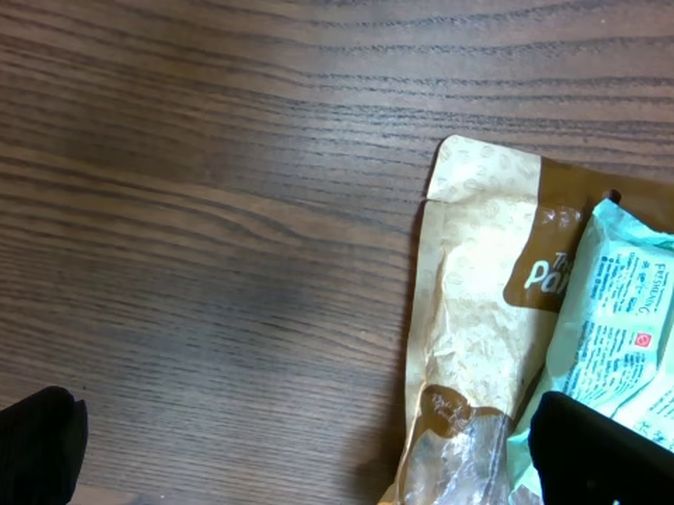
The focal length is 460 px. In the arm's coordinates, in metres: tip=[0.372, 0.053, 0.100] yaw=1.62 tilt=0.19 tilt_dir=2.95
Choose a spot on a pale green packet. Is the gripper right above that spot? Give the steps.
Pale green packet: pixel (646, 351)
Spot straight below the gripper: (282, 265)
Offset right in the image ≈ 0.139 m
Offset up in the image ≈ -0.024 m
Image right, in the arm's axes = (cos(yaw), sin(yaw)) = (cos(1.62), sin(1.62)) = (-0.049, 0.999)
Image up, in the arm's axes = (-sin(yaw), cos(yaw)) = (-0.999, -0.049)
Move = offset right × image right + offset up × image up = 0.139 × (-0.049, 0.999) + (-0.024) × (-0.999, -0.049) = (0.017, 0.140) m
Goal = tip + move = (0.372, 0.053) + (0.017, 0.140) = (0.389, 0.193) m
Distance to move = √(0.017² + 0.140²) = 0.141 m
Lined up (within 0.02 m)? 0.141 ≥ 0.02, so no
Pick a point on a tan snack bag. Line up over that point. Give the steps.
Tan snack bag: pixel (511, 201)
Spot straight below the gripper: (282, 265)
Offset right in the image ≈ 0.094 m
Offset up in the image ≈ 0.029 m
Image right, in the arm's axes = (cos(yaw), sin(yaw)) = (cos(1.62), sin(1.62)) = (-0.049, 0.999)
Image up, in the arm's axes = (-sin(yaw), cos(yaw)) = (-0.999, -0.049)
Move = offset right × image right + offset up × image up = 0.094 × (-0.049, 0.999) + 0.029 × (-0.999, -0.049) = (-0.034, 0.092) m
Goal = tip + move = (0.372, 0.053) + (-0.034, 0.092) = (0.338, 0.145) m
Distance to move = √((-0.034)² + 0.092²) = 0.098 m
Already lined up (within 0.02 m)? 0.098 ≥ 0.02, so no
